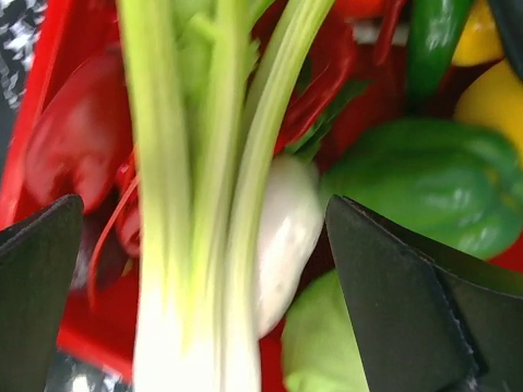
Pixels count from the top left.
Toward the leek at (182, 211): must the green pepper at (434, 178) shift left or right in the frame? Left
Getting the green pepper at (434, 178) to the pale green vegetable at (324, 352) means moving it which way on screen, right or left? Left
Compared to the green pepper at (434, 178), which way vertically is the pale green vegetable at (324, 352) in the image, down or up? Down
